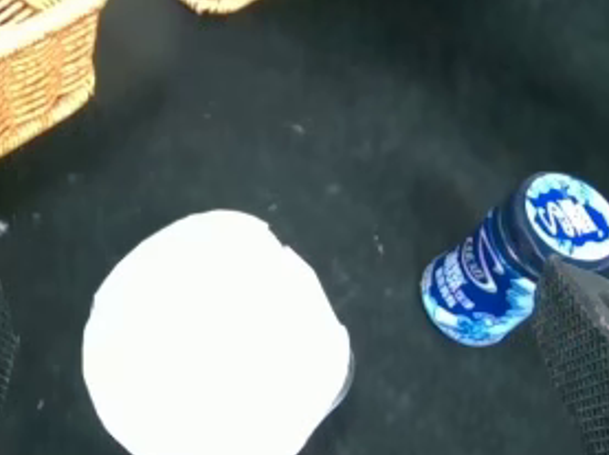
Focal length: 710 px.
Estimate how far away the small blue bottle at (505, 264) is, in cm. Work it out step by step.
True size: about 8.7 cm
Endpoints: (429, 317), (603, 198)
Size in pixels = sqrt((603 - 429)^2 + (317 - 198)^2) = 211 px
Depth = focal length * true size / size in pixels = 710 * 8.7 / 211 = 29.3 cm
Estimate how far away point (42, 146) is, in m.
0.317
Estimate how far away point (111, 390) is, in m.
0.274
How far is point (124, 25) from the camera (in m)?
0.358
